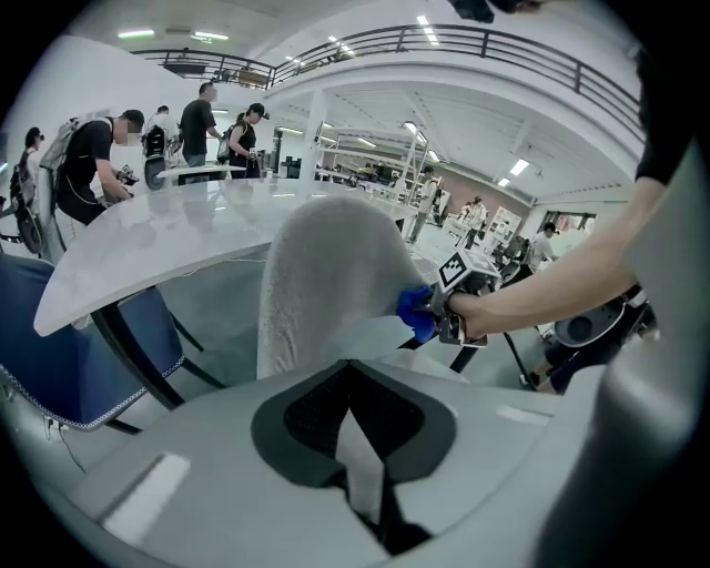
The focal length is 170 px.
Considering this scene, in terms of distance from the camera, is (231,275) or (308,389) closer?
(308,389)

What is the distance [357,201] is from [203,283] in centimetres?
133.0

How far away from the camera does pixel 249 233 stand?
183mm

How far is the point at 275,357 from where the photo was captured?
144mm

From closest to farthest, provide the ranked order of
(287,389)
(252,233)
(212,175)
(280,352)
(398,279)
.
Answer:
(287,389) → (280,352) → (252,233) → (398,279) → (212,175)

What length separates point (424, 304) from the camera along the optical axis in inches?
13.20

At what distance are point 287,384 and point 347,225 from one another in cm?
21.9

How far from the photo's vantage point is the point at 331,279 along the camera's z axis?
0.245 m

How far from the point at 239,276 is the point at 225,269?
17.5 cm

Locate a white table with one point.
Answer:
(166, 239)

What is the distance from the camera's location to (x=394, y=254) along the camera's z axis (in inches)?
13.16

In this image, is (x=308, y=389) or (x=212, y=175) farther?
(x=212, y=175)

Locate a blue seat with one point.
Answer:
(56,344)

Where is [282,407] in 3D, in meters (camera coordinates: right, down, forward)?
(-0.028, 0.050, 0.055)

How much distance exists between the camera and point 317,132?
7.922 feet

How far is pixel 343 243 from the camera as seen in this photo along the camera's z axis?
246mm

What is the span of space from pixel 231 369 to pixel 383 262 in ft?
2.695

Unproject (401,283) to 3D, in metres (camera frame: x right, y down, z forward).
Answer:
(0.114, 0.002, 0.382)

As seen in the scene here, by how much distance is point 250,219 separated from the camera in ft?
0.726

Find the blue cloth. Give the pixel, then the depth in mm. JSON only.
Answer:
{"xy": [416, 312], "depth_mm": 377}
